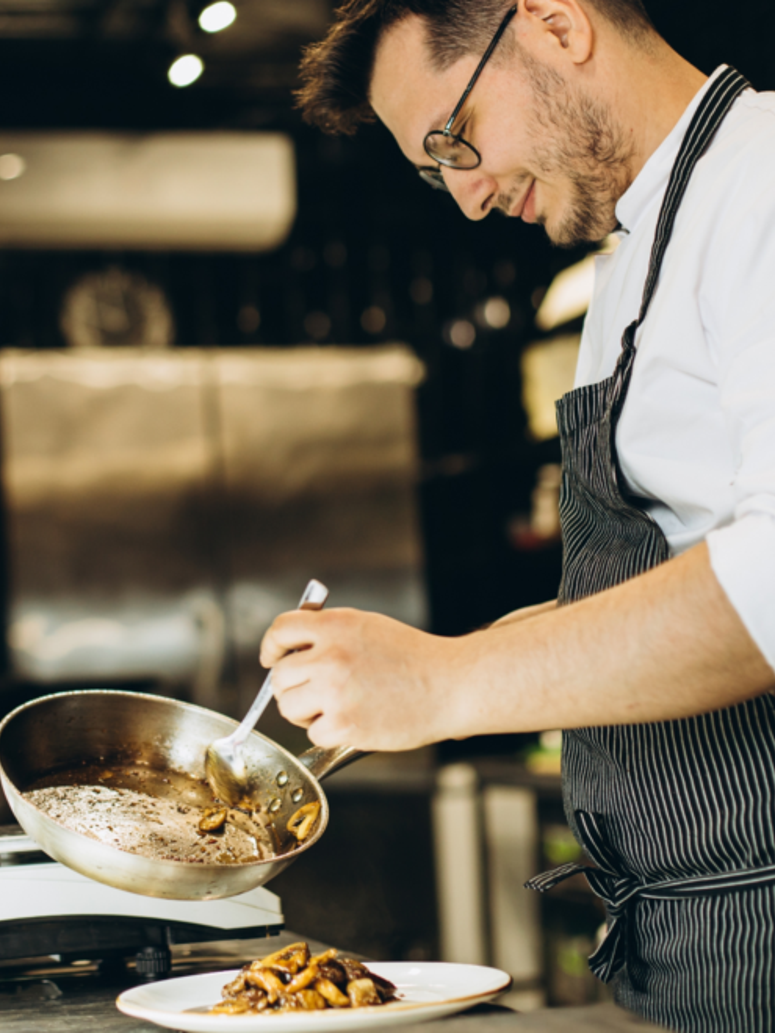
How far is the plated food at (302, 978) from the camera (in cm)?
93.7
